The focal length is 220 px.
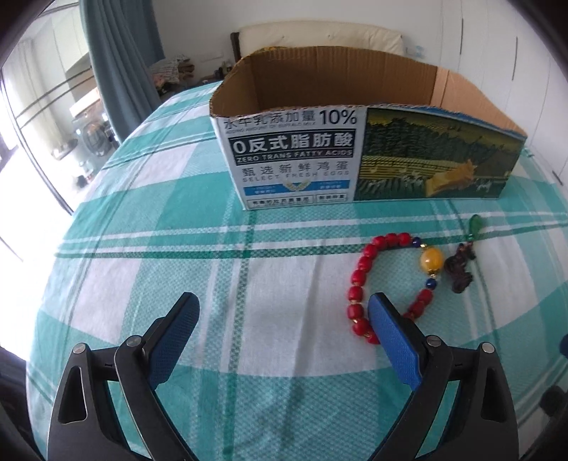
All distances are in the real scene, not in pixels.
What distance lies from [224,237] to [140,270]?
0.251 ft

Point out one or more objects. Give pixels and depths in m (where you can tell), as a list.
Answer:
- open cardboard box (355, 156): 0.130 m
- red bead bracelet (359, 280)

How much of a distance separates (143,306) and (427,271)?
0.640ft

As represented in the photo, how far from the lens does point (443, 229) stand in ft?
0.463

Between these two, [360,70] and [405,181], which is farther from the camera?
[360,70]

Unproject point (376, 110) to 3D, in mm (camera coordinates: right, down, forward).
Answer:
(53, -70, 101)

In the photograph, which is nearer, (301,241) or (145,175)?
(301,241)

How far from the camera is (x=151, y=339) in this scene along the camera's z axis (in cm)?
6.9

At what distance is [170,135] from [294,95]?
0.204m

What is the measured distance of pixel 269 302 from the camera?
4.98 inches

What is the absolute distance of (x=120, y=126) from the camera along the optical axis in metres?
1.142

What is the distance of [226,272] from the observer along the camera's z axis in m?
0.141

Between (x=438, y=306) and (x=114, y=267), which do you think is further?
(x=114, y=267)

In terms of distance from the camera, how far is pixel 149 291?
0.137 m

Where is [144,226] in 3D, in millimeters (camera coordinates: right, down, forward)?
(-130, -8, 178)

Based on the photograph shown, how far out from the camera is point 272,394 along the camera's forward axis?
0.093 meters

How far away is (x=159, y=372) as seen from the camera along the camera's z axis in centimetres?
6.3

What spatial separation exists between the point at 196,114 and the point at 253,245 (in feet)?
1.062
